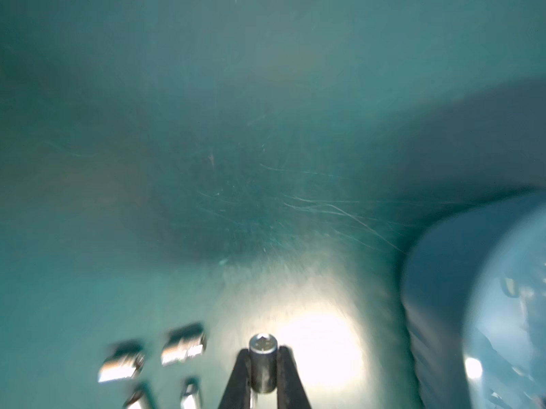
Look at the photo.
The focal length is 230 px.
Q1. Calculate the distance from point x=254, y=276 to the storage box at x=436, y=318. [cm] Answer in JSON.
A1. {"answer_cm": 9.5}

Q2. How far does the storage box at x=436, y=318 lie from the point of view of this shot? [cm] Answer in JSON.
A2. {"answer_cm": 10.9}

Q3. How much distance separates the camera from point x=254, y=276? [cm] Answer in JSON.
A3. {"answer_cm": 14.3}

Q4. I want to know how far the socket at x=262, y=367 is from the camera. [cm] Answer in JSON.
A4. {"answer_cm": 8.5}

Q5. What's the distance to point x=295, y=145 from the camera position? [cm] Answer in JSON.
A5. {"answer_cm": 14.0}

Q6. does the camera sit more than 30 cm from point x=157, y=133
Answer in JSON.
A6. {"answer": false}

Q7. Please report the distance between the lens and point x=510, y=156. [cm] Answer in JSON.
A7. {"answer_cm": 14.8}

Q8. Say the depth of point x=74, y=230. [cm] Answer in JSON.
A8. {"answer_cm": 13.6}

